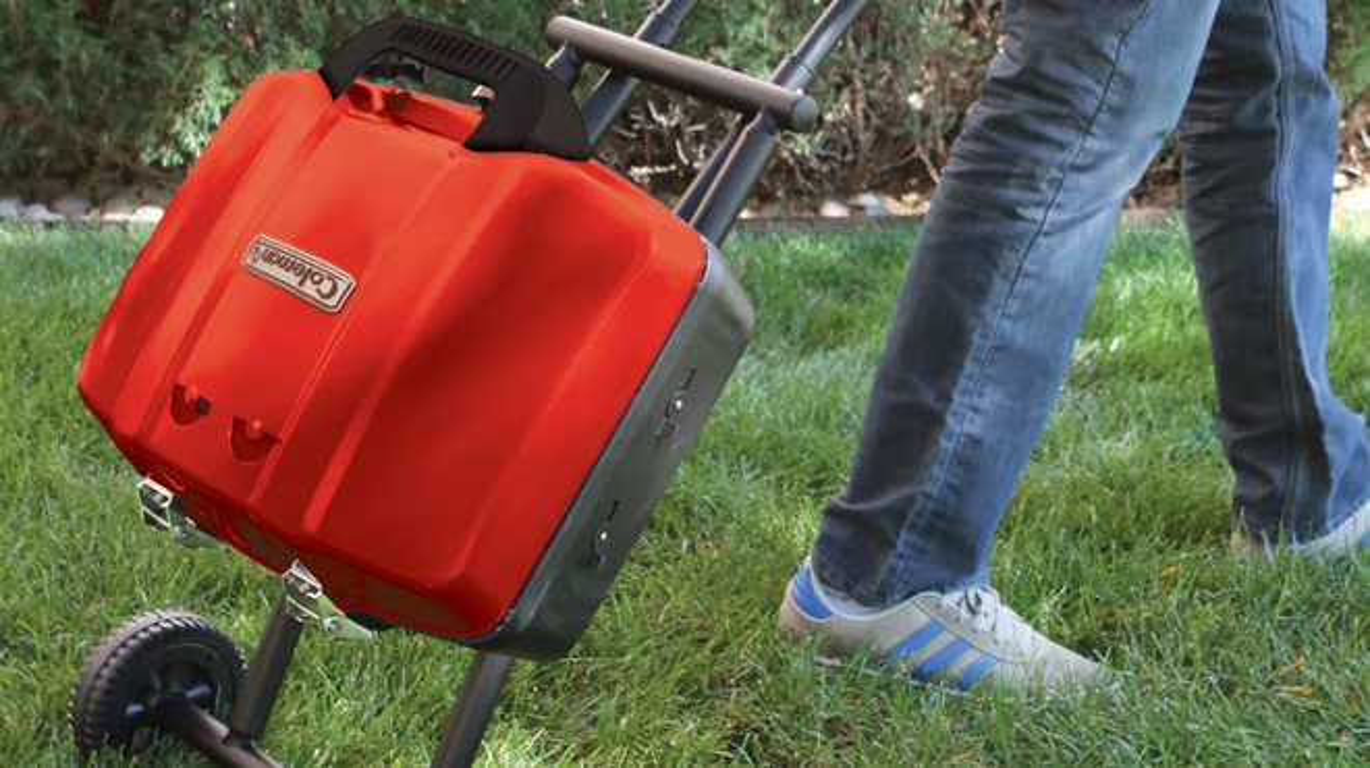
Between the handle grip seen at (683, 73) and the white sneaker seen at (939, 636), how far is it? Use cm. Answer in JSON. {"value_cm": 70.7}
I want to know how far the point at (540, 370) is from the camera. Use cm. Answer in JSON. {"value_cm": 165.9}
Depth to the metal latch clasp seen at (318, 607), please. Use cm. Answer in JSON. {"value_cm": 169.3}
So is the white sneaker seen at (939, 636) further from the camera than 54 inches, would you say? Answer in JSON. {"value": true}
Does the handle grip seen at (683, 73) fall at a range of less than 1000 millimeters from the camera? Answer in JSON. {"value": false}
